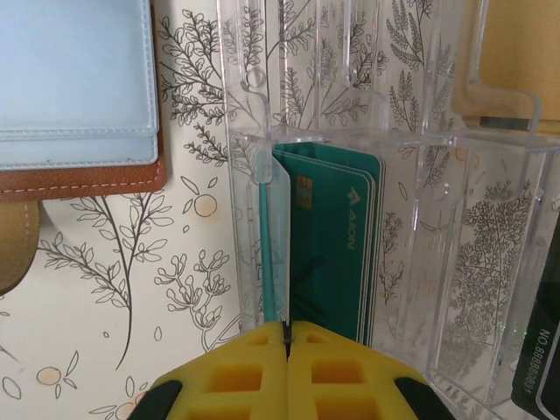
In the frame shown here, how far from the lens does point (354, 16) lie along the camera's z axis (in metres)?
0.130

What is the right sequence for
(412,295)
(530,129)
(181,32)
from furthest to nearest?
(412,295) > (181,32) > (530,129)

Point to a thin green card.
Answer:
(267, 254)

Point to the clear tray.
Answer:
(253,157)

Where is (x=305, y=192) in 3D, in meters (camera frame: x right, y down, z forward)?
(0.008, -0.005, 0.111)

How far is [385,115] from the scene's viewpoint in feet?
0.487

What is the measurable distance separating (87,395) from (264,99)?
14.0cm

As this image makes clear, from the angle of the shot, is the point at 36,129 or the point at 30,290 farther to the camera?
the point at 30,290

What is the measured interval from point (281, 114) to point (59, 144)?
75 mm

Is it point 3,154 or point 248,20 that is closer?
point 3,154

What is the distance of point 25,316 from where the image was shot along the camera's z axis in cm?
12.1

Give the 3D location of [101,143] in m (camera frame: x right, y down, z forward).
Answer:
(-0.056, -0.021, 0.105)

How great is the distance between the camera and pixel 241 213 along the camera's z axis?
139 mm

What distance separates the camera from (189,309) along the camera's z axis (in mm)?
144

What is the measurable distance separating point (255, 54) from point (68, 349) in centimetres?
13.2

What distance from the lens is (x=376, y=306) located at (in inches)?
7.27

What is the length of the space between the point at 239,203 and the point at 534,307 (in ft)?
0.356

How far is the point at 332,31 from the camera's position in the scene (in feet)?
0.421

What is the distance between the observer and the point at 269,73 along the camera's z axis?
0.125 metres
